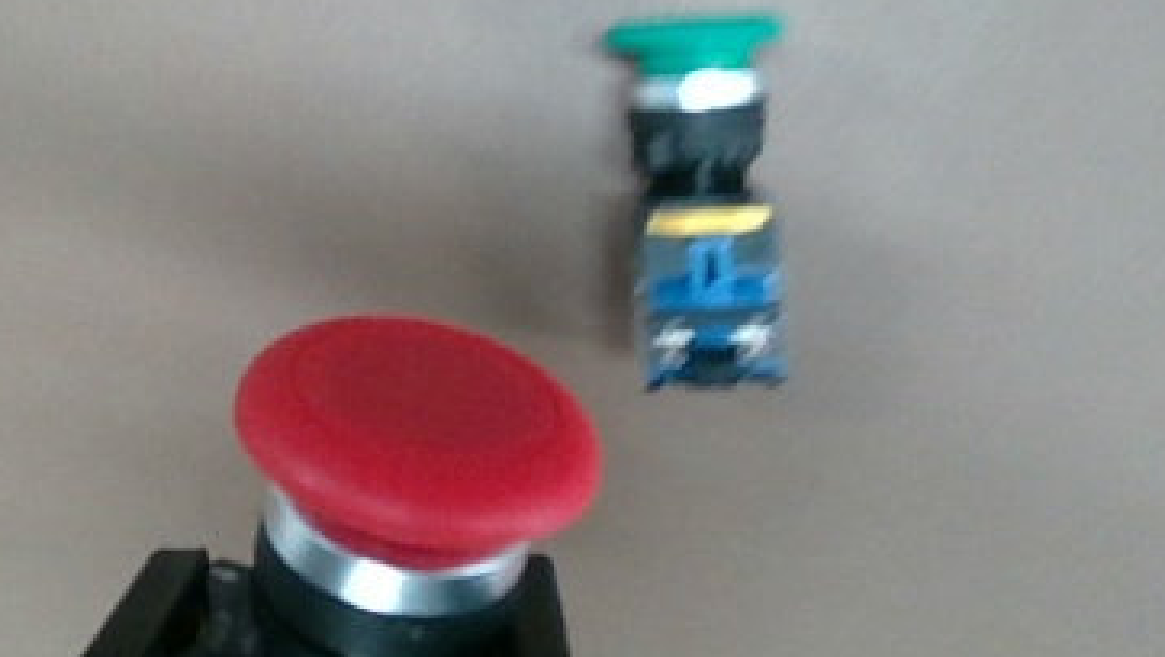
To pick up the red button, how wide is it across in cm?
3.9 centimetres
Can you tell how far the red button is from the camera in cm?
12.6 centimetres
